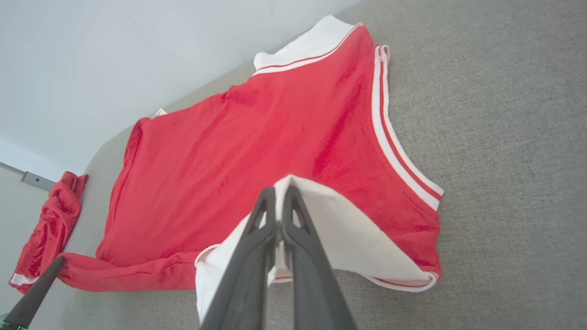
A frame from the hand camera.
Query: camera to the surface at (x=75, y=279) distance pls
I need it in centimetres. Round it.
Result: 31 centimeters.
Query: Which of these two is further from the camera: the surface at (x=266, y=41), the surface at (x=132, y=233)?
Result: The surface at (x=266, y=41).
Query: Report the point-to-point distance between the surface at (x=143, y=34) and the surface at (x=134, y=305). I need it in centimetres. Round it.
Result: 56 centimeters.
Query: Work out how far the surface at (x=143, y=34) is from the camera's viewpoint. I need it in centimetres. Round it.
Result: 58 centimeters.
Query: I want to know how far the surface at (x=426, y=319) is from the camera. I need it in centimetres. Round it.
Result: 15 centimeters.
